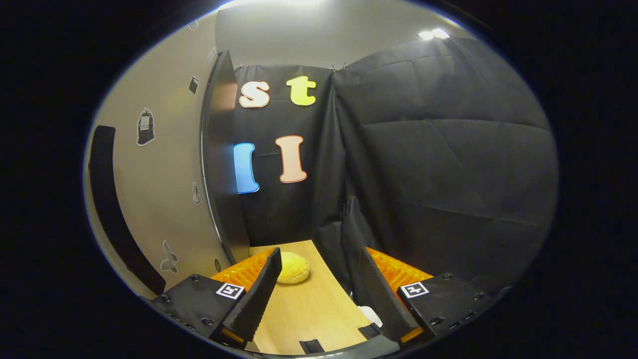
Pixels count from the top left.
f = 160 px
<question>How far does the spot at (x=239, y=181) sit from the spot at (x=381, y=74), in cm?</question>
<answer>They're about 101.5 cm apart.</answer>
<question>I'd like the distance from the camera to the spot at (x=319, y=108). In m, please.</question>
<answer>Depth: 0.968 m.</answer>
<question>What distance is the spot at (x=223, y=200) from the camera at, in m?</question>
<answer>It's about 0.403 m away.</answer>
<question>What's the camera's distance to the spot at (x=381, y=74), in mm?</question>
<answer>Somewhere near 629 mm.</answer>
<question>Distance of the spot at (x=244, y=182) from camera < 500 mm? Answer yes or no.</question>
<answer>No.</answer>
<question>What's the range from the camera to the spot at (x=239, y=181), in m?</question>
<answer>The depth is 0.762 m.</answer>
